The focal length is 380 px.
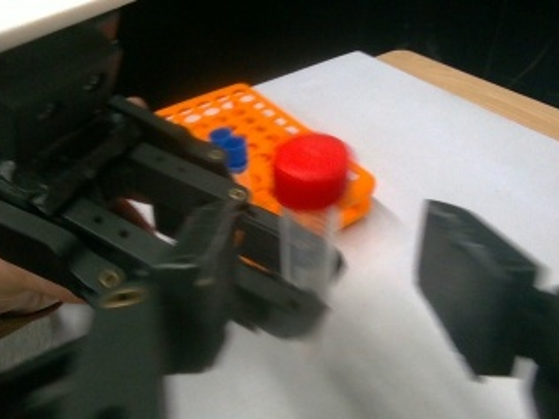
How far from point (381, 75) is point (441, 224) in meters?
0.51

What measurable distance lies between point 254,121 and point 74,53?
0.27 meters

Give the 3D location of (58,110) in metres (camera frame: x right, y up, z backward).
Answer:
(-0.074, 0.033, -0.129)

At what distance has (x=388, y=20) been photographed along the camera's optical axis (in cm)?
141.7

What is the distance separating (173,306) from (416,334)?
0.734ft

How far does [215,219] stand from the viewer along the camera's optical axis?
0.289 feet

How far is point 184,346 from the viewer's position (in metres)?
0.07

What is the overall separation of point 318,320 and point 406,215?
0.24 metres

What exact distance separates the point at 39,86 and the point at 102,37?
32 mm

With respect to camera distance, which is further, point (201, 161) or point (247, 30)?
point (247, 30)

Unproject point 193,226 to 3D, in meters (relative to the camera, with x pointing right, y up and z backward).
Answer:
(-0.019, -0.004, -0.085)

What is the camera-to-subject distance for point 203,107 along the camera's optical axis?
1.414 feet

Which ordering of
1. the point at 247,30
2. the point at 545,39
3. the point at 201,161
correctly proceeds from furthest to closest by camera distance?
the point at 545,39 > the point at 247,30 > the point at 201,161

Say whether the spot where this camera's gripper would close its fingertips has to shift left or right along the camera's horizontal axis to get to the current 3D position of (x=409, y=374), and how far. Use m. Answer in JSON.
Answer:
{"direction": "right", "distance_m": 0.069}

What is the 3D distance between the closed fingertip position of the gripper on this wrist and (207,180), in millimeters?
58

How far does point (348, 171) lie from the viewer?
0.09 metres

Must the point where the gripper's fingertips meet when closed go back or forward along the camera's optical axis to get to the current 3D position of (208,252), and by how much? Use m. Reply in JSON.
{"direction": "back", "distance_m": 0.038}

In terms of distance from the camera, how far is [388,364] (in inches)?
9.49

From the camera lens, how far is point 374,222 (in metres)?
0.33

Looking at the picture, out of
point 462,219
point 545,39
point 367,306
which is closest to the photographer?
point 462,219

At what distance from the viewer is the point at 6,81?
112mm

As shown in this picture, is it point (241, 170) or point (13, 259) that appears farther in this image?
point (241, 170)

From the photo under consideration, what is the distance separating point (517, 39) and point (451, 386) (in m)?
1.47

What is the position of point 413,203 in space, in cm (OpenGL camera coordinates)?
(12.3, 0.6, -34.6)

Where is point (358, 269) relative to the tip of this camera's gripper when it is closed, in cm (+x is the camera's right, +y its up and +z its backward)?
(5.1, -4.1, -18.6)

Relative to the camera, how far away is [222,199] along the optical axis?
0.480ft
